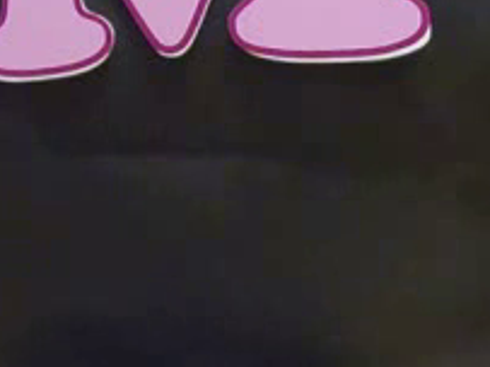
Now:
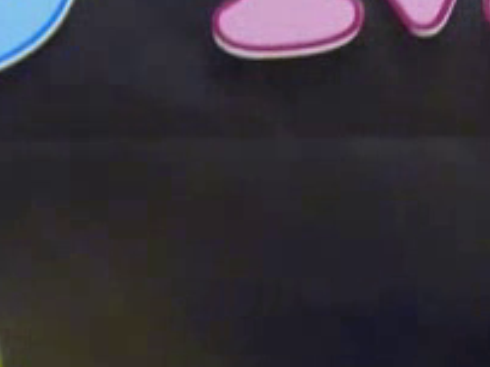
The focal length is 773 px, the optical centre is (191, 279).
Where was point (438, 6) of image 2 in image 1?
[184, 27]
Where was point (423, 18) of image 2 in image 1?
[170, 40]
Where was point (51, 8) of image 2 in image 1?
out of view
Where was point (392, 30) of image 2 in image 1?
[141, 52]
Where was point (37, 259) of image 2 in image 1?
out of view
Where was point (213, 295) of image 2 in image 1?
out of view
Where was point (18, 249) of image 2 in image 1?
out of view
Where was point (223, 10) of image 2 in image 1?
out of view
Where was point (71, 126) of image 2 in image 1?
out of view
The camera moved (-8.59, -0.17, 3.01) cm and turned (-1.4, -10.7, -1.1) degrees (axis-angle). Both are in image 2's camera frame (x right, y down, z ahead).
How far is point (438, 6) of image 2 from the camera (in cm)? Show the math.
Match in image 1: (184, 27)
Lens distortion: too large to triangulate
Depth: about 57.7 cm
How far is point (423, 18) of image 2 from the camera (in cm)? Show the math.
Match in image 1: (170, 40)
Lens distortion: too large to triangulate
Depth: about 58.7 cm
